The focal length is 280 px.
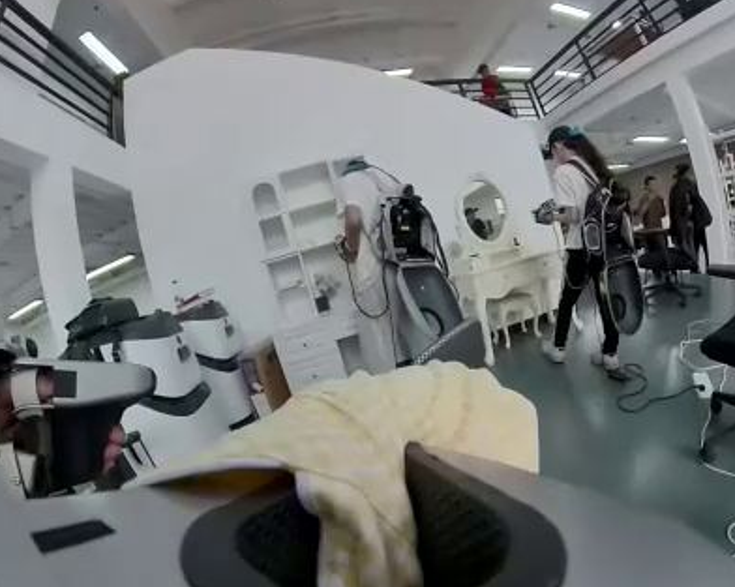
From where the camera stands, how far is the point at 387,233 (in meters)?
1.382

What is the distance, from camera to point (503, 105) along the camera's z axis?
3913mm

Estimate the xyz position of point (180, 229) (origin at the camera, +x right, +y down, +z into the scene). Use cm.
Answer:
(-157.7, -54.6, 214.7)

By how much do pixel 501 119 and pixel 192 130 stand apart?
9.392ft

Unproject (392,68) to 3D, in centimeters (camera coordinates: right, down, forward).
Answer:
(51.9, -509.7, 545.4)

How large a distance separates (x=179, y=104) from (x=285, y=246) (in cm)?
177.1

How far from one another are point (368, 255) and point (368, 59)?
6.117 metres

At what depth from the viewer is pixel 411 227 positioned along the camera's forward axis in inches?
55.51

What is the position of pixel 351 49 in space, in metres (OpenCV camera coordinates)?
(-0.369, -4.918, 4.731)

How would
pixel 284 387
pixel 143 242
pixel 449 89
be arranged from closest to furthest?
pixel 284 387 → pixel 143 242 → pixel 449 89

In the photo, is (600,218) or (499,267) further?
(499,267)

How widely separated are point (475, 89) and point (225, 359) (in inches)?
206.89

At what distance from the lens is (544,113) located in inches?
149.80

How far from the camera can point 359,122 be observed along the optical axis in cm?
221.1

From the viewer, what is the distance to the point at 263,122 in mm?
2134

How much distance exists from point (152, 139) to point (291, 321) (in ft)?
6.987

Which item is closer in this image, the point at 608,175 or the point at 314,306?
the point at 608,175

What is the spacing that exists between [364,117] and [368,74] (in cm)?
47.6

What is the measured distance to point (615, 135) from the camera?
11.664 feet

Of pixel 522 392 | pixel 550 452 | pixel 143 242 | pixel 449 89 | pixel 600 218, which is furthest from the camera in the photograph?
pixel 449 89

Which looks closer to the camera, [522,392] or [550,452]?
[550,452]

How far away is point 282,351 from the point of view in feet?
5.762

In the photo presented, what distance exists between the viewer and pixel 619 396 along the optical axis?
114.7 cm
